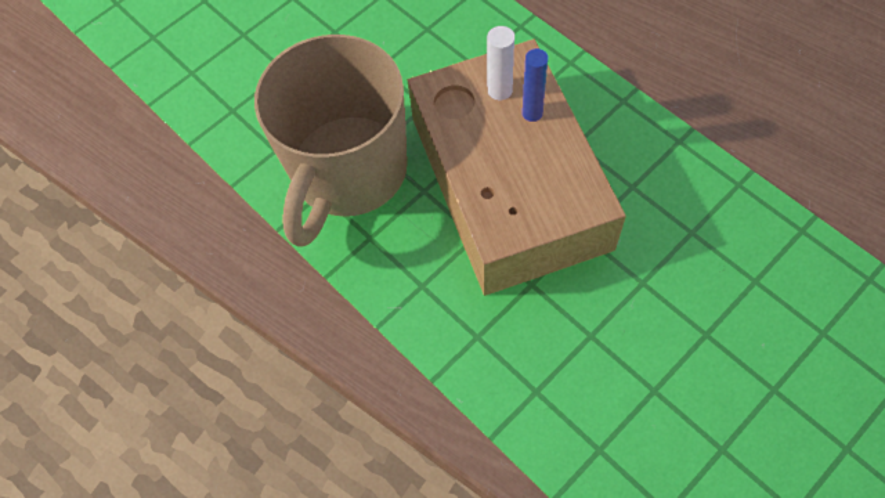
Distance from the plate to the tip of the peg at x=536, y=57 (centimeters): 5
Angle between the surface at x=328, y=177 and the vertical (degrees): 3
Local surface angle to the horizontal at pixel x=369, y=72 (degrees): 87
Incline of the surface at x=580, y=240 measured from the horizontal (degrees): 90
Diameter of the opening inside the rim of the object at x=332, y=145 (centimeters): 8
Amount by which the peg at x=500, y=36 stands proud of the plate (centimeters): 5
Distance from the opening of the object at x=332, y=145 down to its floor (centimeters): 7
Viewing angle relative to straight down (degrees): 26
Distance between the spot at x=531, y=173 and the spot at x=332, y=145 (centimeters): 14
